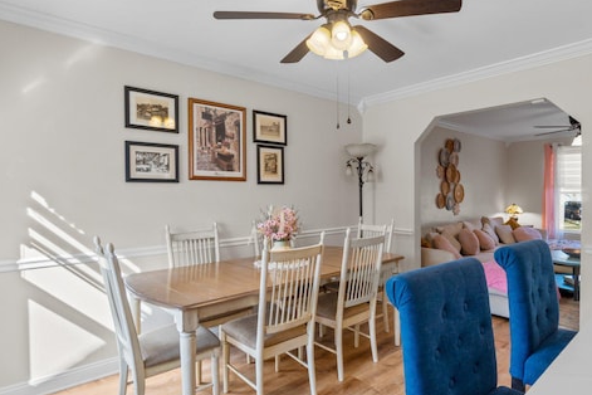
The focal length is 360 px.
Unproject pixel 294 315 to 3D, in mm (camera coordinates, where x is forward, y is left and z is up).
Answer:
(2143, -4, -705)

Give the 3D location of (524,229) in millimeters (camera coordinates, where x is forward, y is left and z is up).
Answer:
(5643, -3923, -549)

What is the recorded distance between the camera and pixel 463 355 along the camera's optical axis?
3.75 feet

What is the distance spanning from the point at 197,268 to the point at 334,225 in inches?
71.2

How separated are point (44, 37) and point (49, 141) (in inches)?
26.7

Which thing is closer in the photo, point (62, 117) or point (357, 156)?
point (62, 117)

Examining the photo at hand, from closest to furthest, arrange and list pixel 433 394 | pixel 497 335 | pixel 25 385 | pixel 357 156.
pixel 433 394 → pixel 25 385 → pixel 497 335 → pixel 357 156

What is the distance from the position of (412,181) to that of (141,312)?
281 centimetres

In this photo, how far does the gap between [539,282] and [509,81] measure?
7.07 ft

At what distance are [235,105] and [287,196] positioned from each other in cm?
101

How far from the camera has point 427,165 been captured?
5.06m

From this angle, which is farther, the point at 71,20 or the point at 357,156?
the point at 357,156

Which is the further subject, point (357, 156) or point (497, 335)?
point (357, 156)

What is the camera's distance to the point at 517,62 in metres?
2.85

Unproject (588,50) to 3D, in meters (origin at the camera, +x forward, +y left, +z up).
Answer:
(2.47, -2.24, 1.12)

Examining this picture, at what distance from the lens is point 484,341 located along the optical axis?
48.1 inches

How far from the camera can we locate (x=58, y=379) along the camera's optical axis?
256 centimetres

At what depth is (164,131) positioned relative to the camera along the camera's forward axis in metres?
2.97

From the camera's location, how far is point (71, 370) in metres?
2.60

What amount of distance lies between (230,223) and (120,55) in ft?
5.06

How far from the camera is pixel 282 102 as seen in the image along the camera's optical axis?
3645 millimetres

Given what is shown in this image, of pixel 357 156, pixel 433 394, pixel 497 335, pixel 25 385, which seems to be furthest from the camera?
pixel 357 156

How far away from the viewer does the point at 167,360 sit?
6.29 feet
